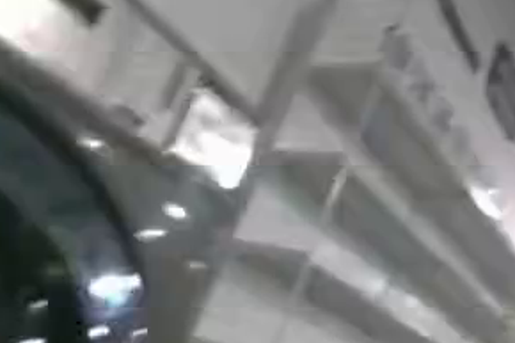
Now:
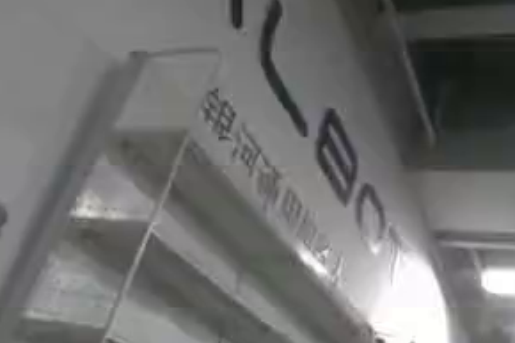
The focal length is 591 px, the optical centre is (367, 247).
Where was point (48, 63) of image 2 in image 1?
[253, 3]
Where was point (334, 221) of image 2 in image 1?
[501, 160]
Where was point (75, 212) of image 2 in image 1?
[277, 143]
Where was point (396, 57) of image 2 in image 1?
out of view
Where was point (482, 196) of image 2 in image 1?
out of view
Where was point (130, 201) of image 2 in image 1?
[324, 135]
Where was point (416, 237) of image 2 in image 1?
out of view
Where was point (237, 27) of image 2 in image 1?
out of view
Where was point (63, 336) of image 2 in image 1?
[268, 257]
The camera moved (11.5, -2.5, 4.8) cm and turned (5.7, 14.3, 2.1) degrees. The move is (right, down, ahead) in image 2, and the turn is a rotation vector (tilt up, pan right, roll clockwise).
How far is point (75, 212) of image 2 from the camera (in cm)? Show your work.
Same point in image 1: (277, 143)
Lens distortion: small
Corrected for the turn = (277, 143) rotated by (-5.7, -14.3, -2.1) degrees = (116, 204)
Disparity in x = 116 - 75 = 41 px
Pixels from centre = 116 - 367 = -251 px
Depth = (focal length * move right - pixels from centre * move ahead) / disparity = (591 * 11.5 - (-251) * 4.8) / 41 = (6796.5 - (-1204.8)) / 41 = 8001.3 / 41 = 195.2 cm
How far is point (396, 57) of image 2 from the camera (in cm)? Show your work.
Same point in image 1: out of view, so can't triangulate
Depth: about 561.6 cm
